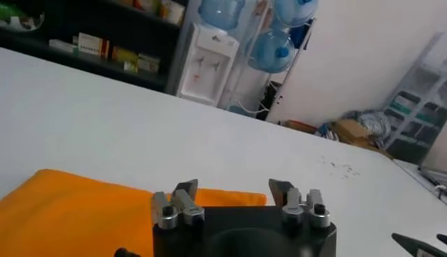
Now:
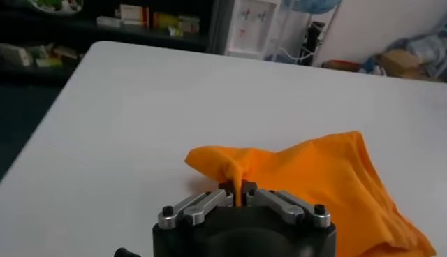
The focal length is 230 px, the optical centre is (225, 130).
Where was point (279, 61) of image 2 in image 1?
[237, 112]
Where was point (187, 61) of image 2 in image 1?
[49, 72]
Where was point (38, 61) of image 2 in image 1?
out of view
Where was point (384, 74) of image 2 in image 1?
[336, 139]
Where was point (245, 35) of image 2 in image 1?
[199, 81]
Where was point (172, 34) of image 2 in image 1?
[125, 68]
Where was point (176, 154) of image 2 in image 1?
out of view
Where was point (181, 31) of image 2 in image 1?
[136, 67]
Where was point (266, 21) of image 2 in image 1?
[220, 71]
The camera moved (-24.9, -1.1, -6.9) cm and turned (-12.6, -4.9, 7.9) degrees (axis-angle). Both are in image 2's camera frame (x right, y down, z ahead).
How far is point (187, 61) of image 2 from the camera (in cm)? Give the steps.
Same point in image 1: (49, 72)
Lens distortion: small
With the camera's turn undone = (49, 72) rotated by (12.6, 4.9, -7.9) degrees = (58, 45)
Disparity in x = 58 - 187 = -129 px
Pixels from centre = 58 - 225 = -167 px
Depth = (focal length · move right - pixels from centre · move ahead) / disparity = (230 · (-24.9) - (-167) · (-6.9)) / (-129) = (-5727 - 1152.3) / (-129) = -6879.3 / (-129) = 53.3 cm
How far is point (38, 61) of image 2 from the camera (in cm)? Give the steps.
Same point in image 1: out of view, so can't triangulate
Depth by eye ≈ 152.9 cm
